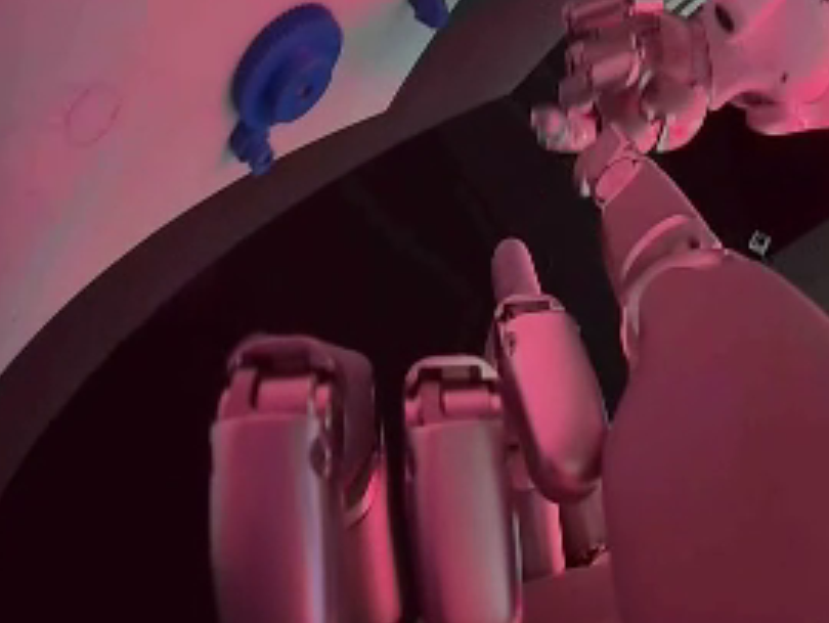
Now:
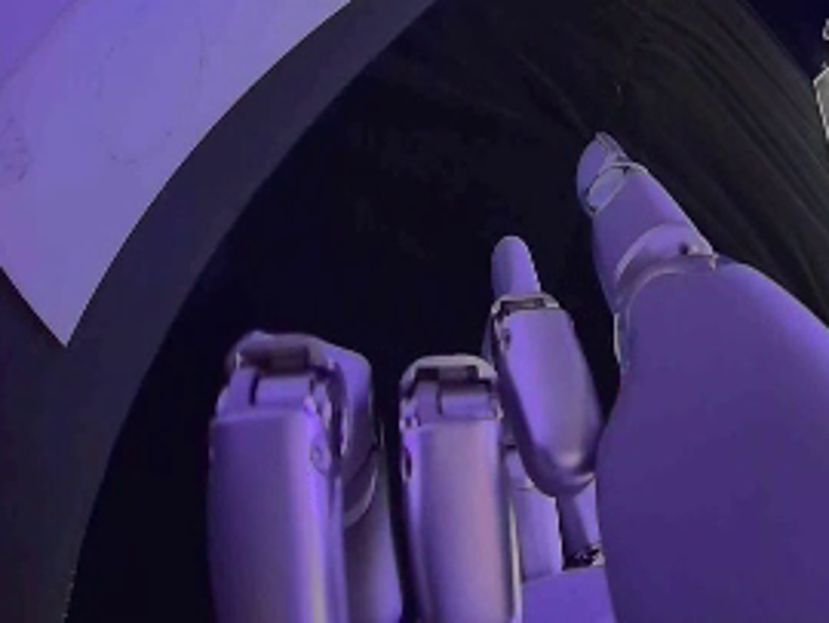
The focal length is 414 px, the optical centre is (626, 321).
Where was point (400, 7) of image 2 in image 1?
[322, 166]
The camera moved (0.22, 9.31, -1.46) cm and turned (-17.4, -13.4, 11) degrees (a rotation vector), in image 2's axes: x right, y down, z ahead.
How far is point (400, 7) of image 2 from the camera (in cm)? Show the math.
Match in image 1: (322, 166)
Lens distortion: too large to triangulate
Estimated depth ≈ 33.2 cm
